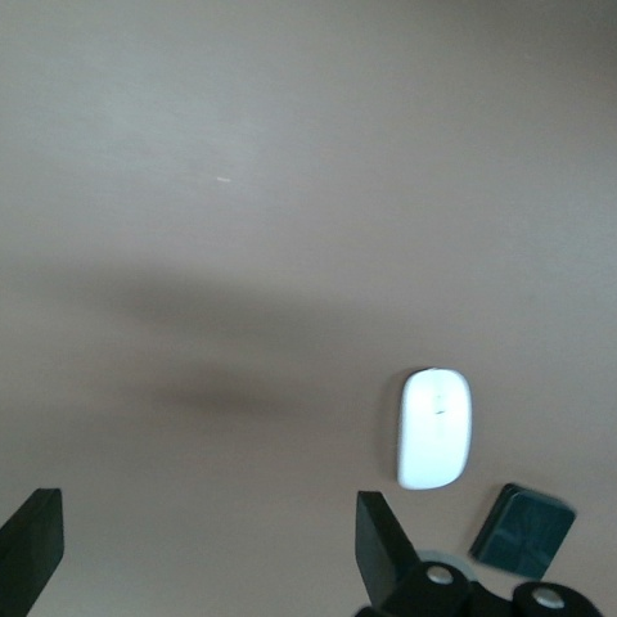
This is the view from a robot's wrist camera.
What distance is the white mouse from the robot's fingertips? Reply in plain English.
The gap is 31.8 cm.
